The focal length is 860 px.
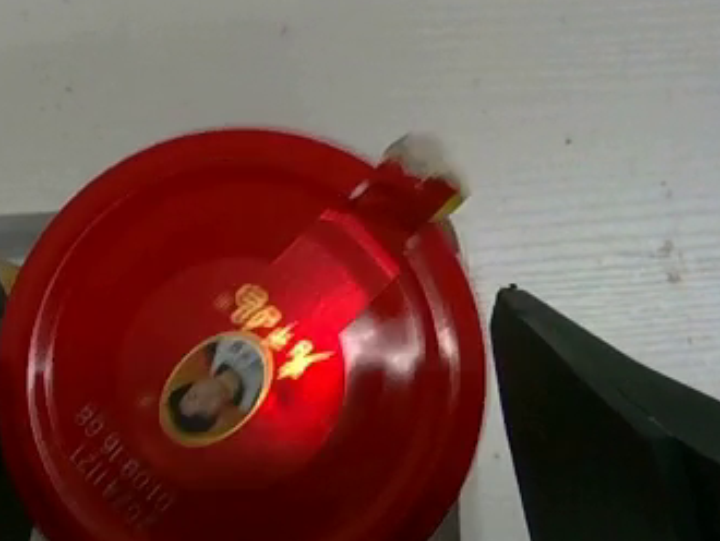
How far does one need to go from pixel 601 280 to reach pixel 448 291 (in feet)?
0.466

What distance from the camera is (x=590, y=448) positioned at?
0.348 ft

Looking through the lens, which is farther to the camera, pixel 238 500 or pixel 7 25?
pixel 7 25

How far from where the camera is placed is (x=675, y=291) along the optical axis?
0.245 metres

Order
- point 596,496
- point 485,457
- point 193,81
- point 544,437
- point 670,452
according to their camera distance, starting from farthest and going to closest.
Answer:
point 193,81, point 485,457, point 544,437, point 596,496, point 670,452

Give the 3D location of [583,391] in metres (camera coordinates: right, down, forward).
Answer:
(0.027, 0.015, 0.107)

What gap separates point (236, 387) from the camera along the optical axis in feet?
0.365

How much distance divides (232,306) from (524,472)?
2.21 inches

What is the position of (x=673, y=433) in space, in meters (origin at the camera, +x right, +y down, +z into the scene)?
(0.031, 0.016, 0.089)

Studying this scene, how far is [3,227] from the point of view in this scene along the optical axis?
25.5 cm

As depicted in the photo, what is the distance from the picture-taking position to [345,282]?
113 mm

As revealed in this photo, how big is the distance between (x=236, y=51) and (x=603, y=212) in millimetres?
122

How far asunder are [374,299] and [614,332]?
0.149 meters

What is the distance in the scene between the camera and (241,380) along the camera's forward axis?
0.111 m

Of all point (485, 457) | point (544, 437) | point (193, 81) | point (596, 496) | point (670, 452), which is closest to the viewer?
point (670, 452)

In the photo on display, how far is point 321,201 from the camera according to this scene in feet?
0.376

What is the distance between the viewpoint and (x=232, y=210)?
115 mm

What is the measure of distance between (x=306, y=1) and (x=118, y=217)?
0.564 feet

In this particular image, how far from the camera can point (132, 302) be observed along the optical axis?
0.375ft

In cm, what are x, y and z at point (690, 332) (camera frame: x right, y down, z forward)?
(9.0, 1.7, 24.3)

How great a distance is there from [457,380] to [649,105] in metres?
0.169

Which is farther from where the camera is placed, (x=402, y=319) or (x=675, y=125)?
(x=675, y=125)
